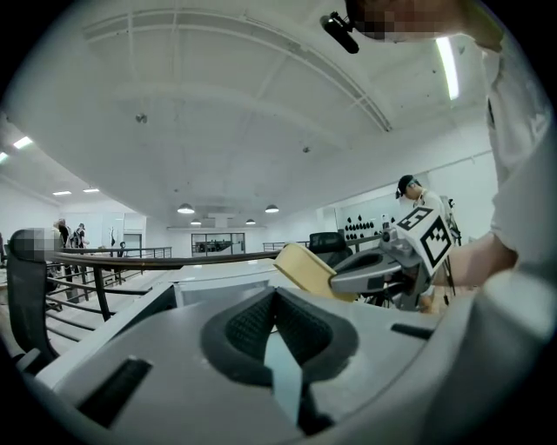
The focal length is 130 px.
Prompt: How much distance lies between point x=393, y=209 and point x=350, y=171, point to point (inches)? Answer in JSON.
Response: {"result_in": 82.3}

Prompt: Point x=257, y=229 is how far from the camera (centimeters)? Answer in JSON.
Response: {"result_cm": 597.9}

